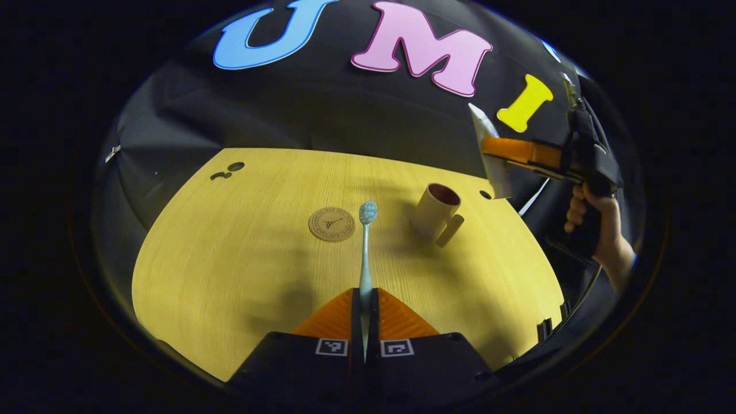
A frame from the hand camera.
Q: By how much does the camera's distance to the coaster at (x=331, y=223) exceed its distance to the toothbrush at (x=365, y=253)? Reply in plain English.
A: Seen from the camera, the coaster at (x=331, y=223) lies further off than the toothbrush at (x=365, y=253) by about 200 mm.
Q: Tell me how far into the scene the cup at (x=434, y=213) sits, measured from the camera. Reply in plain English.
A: The estimated depth of the cup at (x=434, y=213) from the camera is 324 mm.
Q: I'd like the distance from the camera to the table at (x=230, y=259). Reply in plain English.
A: In camera coordinates, the table at (x=230, y=259) has a depth of 238 mm.
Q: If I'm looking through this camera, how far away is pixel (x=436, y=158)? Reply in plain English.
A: From the look of it, pixel (x=436, y=158) is 585 mm from the camera.
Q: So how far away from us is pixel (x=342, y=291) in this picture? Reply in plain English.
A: The range from the camera to pixel (x=342, y=291) is 251 mm.
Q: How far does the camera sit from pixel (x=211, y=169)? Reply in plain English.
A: Pixel (x=211, y=169) appears at a camera distance of 398 mm.
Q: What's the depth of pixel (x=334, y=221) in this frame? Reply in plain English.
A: Along the camera's viewing axis, pixel (x=334, y=221) is 359 mm out.
